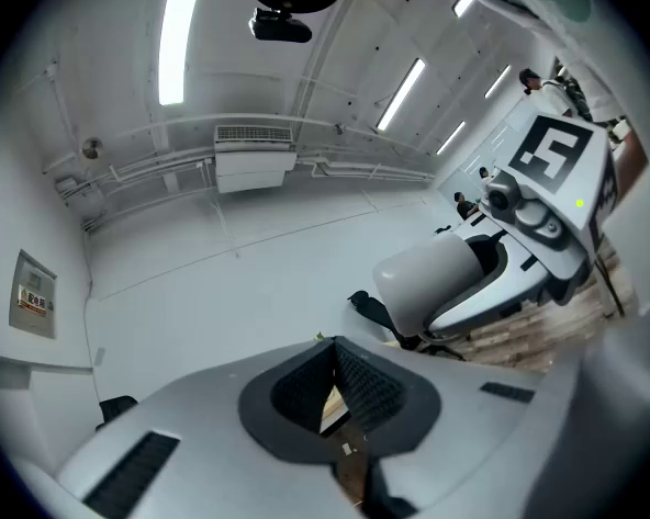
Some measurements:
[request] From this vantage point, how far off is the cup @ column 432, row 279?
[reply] 0.13m
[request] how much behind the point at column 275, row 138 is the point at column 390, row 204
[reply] 1.71m
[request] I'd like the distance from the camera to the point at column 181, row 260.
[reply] 1.33m
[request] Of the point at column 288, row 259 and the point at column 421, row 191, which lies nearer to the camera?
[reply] the point at column 288, row 259
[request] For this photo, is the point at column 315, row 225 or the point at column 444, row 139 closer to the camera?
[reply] the point at column 315, row 225
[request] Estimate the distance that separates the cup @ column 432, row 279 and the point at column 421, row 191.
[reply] 5.48m
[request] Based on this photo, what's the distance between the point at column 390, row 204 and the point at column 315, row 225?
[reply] 1.91m
